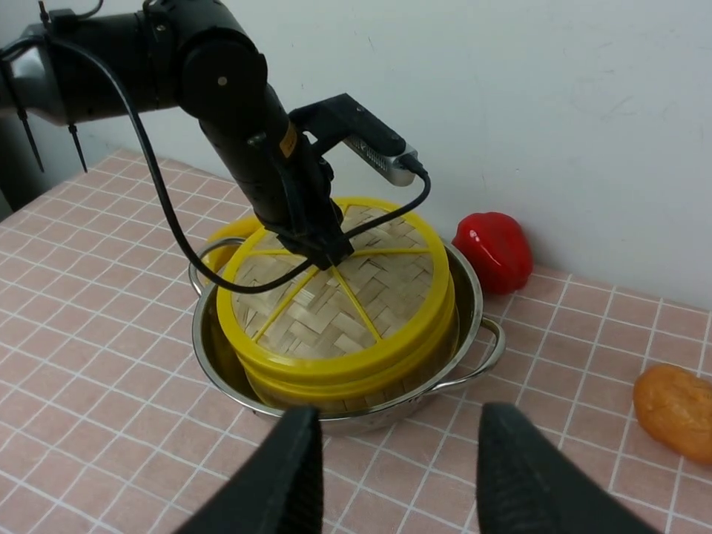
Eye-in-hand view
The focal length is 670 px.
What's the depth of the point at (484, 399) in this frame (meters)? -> Roughly 0.634m from the viewpoint.
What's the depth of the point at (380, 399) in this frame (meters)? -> Roughly 0.586m from the viewpoint.
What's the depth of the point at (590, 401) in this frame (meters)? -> Roughly 0.619m from the viewpoint.
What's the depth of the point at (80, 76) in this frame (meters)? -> Roughly 0.384m from the viewpoint.
